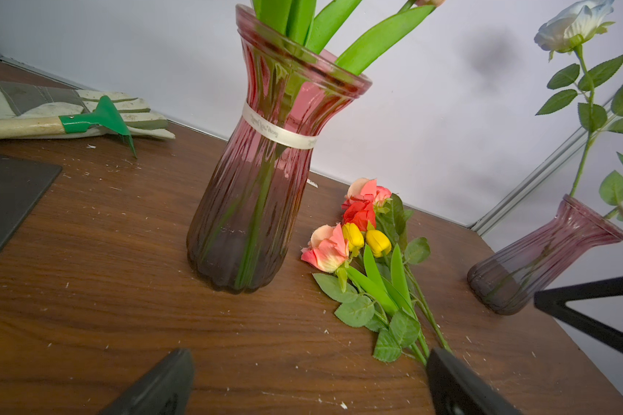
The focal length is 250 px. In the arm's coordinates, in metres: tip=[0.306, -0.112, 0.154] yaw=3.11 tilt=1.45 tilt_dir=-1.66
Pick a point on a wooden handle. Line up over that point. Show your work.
Wooden handle: at (35, 124)
Spot straight below the gripper: below the picture
Error right in the picture ≈ -0.280 m
Error up in the picture ≈ 0.227 m
Picture right, in the arm's axes = (cos(yaw), sin(yaw)) = (cos(3.11), sin(3.11)) = (-1.000, 0.032)
Picture up, in the arm's axes = (-sin(yaw), cos(yaw)) = (-0.032, -1.000)
Move = error right × picture right + error up × picture up = -0.280 × (-1.000, 0.032) + 0.227 × (-0.032, -1.000) = (0.273, -0.236) m
Target = tip + move = (0.306, -0.112) + (0.273, -0.236) = (0.579, -0.348) m
Distance to move = √(0.273² + (-0.236)²) = 0.361 m
Lined up before moving (within 0.02 m)? 0.361 ≥ 0.02, so no
